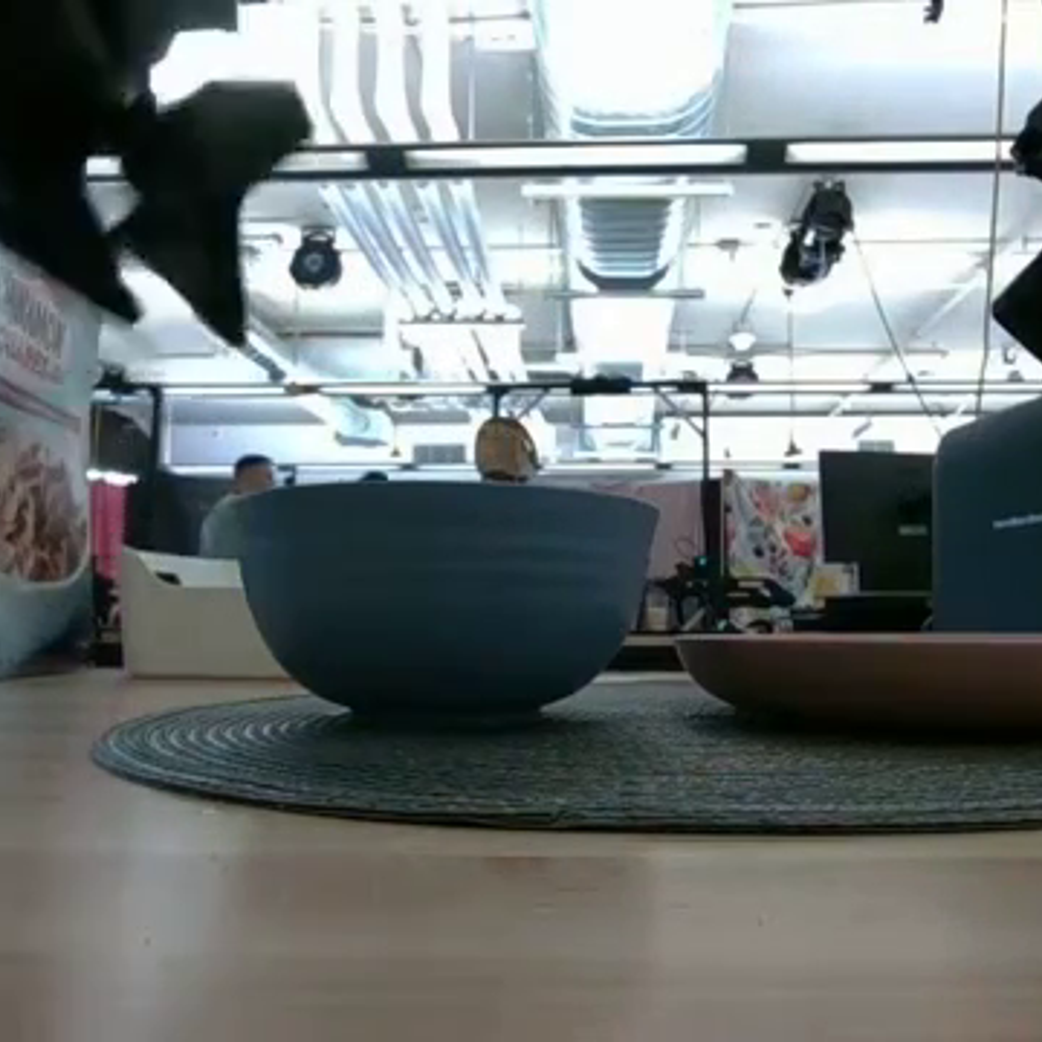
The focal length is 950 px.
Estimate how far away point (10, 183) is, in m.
0.345
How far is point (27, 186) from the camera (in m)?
0.350
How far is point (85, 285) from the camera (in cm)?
37.3
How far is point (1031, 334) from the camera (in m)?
0.488
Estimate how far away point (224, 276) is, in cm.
34.8
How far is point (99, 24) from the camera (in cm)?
30.1
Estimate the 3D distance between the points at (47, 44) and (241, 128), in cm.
7.0
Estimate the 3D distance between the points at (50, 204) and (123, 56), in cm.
7.7
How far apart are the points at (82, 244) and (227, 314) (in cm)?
6.9
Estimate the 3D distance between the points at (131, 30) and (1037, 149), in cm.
40.6
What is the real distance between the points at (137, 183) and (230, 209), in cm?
2.9
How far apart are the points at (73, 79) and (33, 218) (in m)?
0.080
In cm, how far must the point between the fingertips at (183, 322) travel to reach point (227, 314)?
3.7
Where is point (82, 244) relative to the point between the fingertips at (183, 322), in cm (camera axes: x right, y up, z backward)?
-3.4, 2.8, 1.3
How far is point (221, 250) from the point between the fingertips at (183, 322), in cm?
5.5
